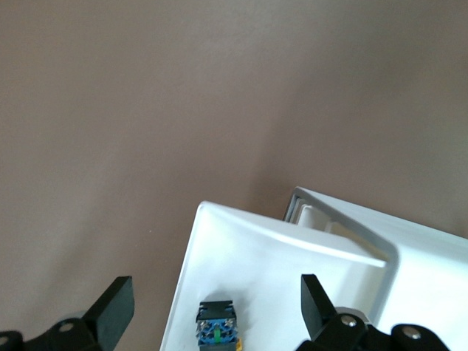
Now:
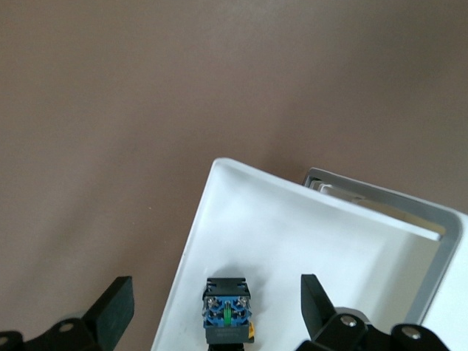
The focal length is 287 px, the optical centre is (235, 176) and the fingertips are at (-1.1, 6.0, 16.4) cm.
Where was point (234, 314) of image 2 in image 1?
[222, 334]
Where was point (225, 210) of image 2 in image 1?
[212, 244]
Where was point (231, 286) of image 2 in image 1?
[219, 309]
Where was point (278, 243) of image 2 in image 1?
[259, 269]
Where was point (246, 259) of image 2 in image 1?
[233, 284]
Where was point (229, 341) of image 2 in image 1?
out of view
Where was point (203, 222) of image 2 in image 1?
[193, 256]
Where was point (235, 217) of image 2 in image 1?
[221, 250]
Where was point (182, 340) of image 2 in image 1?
out of view
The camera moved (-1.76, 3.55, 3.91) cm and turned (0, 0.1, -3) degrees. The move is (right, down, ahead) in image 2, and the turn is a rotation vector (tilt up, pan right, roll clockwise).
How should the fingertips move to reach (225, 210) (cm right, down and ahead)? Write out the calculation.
In image 1: (212, 244)
Lens distortion: small
With the camera's turn undone = (212, 244) rotated by (0, -0.1, 3) degrees = (208, 243)
Disparity in y = 243 − 210 = 33 px
Pixels from centre = 243 − 176 = 67 px
Depth = (focal length × move down − pixels from centre × move ahead) ÷ disparity = (287 × 3.55 − 67 × 3.91) ÷ 33 = (1018.85 − 261.97) ÷ 33 = 756.88 ÷ 33 = 22.9 cm
Right of the camera = (x − centre x) × depth ÷ focal length = (225 − 235) × 22.9 ÷ 287 = -0.8 cm
Down from the camera = (y − centre y) × depth ÷ focal length = (210 − 176) × 22.9 ÷ 287 = 2.7 cm
Offset = (right, down, depth) − fingertips = (-0.8, 2.7, 22.9) − (-1.1, 6.0, 16.4) = (0.3, -3.3, 6.5) cm
Between the fingers? no
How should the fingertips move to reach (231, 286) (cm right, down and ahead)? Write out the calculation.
In image 1: (219, 309)
Lens distortion: small
With the camera's turn undone = (219, 309) rotated by (0, -0.1, 3) degrees = (212, 308)
Disparity in y = 308 − 286 = 22 px
Pixels from centre = 308 − 176 = 132 px
Depth = (focal length × move down − pixels from centre × move ahead) ÷ disparity = (287 × 3.55 − 132 × 3.91) ÷ 22 = (1018.85 − 516.12) ÷ 22 = 502.73 ÷ 22 = 22.9 cm
Right of the camera = (x − centre x) × depth ÷ focal length = (231 − 235) × 22.9 ÷ 287 = -0.3 cm
Down from the camera = (y − centre y) × depth ÷ focal length = (286 − 176) × 22.9 ÷ 287 = 8.8 cm
Offset = (right, down, depth) − fingertips = (-0.3, 8.8, 22.9) − (-1.1, 6.0, 16.4) = (0.8, 2.8, 6.5) cm
Between the fingers? no
